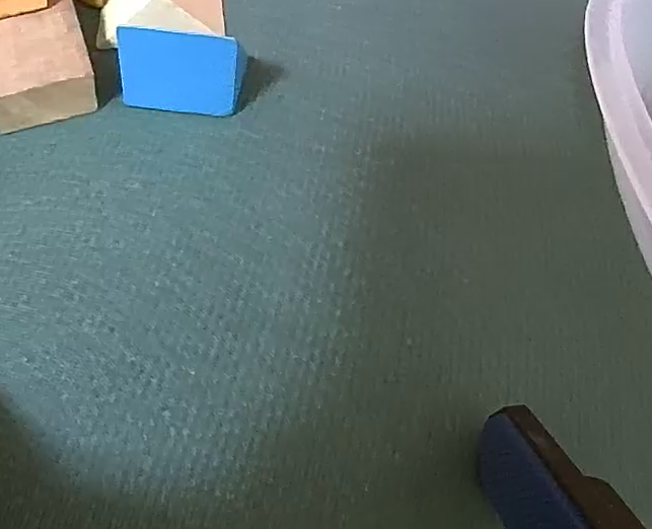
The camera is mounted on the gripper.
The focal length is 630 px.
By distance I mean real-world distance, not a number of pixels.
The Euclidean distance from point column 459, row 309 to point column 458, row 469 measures 1.4 inches.
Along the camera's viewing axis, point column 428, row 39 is 7.6 inches out.
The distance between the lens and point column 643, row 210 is 4.8 inches.
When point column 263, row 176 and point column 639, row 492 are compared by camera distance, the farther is point column 263, row 176.
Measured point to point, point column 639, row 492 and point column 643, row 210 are 2.4 inches apart.
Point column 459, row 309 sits 5.4 inches from the camera.
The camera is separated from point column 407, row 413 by 4.8 inches.
